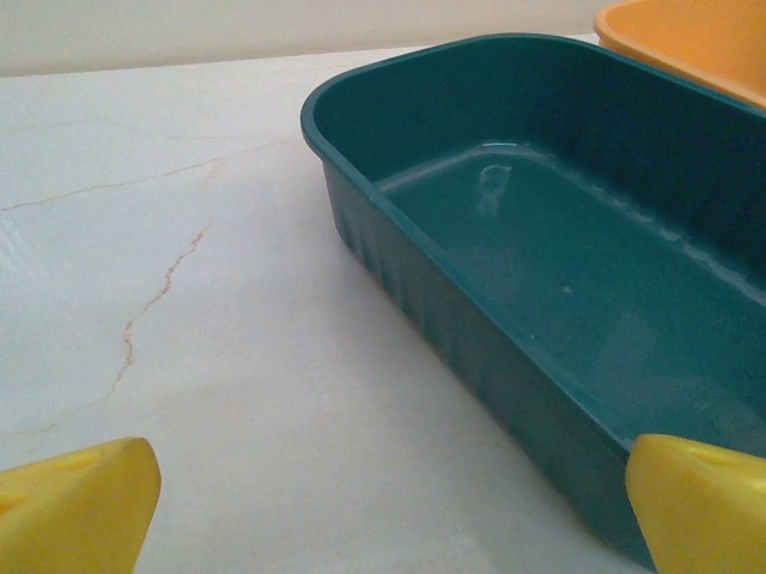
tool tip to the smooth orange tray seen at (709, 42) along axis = 300 mm.
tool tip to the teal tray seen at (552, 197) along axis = 181 mm.
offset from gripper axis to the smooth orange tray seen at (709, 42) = Right: 223 mm, up: 85 mm.
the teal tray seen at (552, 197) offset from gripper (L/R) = Right: 88 mm.
